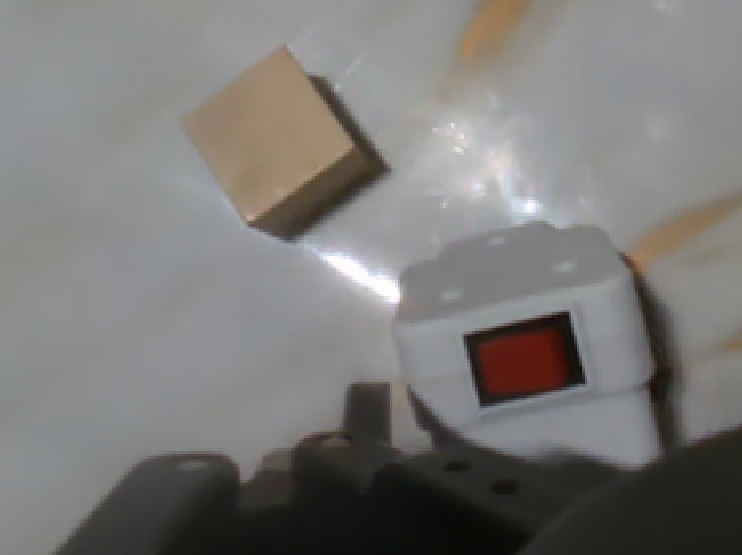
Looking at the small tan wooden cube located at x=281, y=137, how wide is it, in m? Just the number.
0.032

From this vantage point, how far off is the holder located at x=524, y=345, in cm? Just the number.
20.7

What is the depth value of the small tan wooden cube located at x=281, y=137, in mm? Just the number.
267

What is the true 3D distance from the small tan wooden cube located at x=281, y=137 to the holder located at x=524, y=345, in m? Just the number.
0.084

